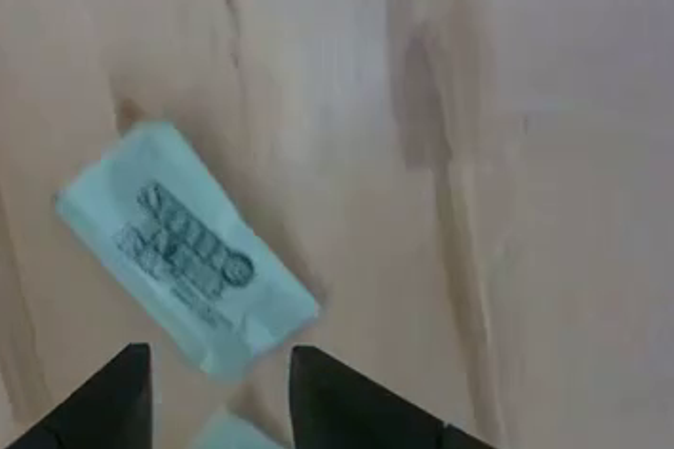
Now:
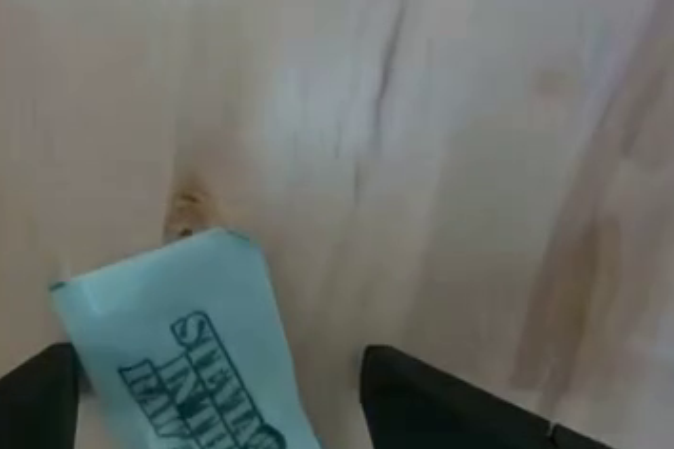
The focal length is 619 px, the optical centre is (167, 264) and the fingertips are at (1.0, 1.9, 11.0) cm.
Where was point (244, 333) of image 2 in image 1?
[195, 188]
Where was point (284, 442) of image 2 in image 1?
[250, 261]
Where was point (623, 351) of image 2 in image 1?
[479, 115]
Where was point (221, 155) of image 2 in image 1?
[138, 73]
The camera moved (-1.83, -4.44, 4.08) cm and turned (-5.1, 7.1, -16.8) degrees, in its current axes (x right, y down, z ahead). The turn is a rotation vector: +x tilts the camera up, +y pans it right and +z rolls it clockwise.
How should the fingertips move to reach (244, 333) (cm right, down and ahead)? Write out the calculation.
In image 1: (195, 188)
Lens distortion: small
Corrected for the turn = (195, 188) rotated by (5.1, -7.1, 16.8) degrees = (148, 132)
Shift in y = 132 - 333 = -201 px
Pixels from centre = 132 - 264 = -132 px
Depth = (focal length * move down - pixels from centre * move ahead) / shift = (619 * (-4.44) - (-132) * 4.08) / (-201) = (-2748.36 - (-538.56)) / (-201) = -2209.8 / (-201) = 11.0 cm
Right of the camera = (x - centre x) * depth / focal length = (244 - 167) * 11.0 / 619 = 1.4 cm
Down from the camera = (y - centre y) * depth / focal length = (333 - 264) * 11.0 / 619 = 1.2 cm
From the fingertips = (right, down, depth) - fingertips = (1.4, 1.2, 11.0) - (1.0, 1.9, 11.0) = (0.4, -0.7, 0.0) cm
Between the fingers? yes
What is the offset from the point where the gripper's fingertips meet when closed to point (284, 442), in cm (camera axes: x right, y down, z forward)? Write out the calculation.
In image 1: (250, 261)
Lens distortion: small
Corrected for the turn = (250, 261) rotated by (5.1, -7.1, 16.8) degrees = (179, 220)
Shift in y = 220 - 442 = -222 px
Pixels from centre = 220 - 264 = -44 px
Depth = (focal length * move down - pixels from centre * move ahead) / shift = (619 * (-4.44) - (-44) * 4.08) / (-222) = (-2748.36 - (-179.52)) / (-222) = -2568.84 / (-222) = 11.6 cm
Right of the camera = (x - centre x) * depth / focal length = (284 - 167) * 11.6 / 619 = 2.2 cm
Down from the camera = (y - centre y) * depth / focal length = (442 - 264) * 11.6 / 619 = 3.3 cm
From the fingertips = (right, down, depth) - fingertips = (2.2, 3.3, 11.6) - (1.0, 1.9, 11.0) = (1.2, 1.4, 0.6) cm
Between the fingers? maybe
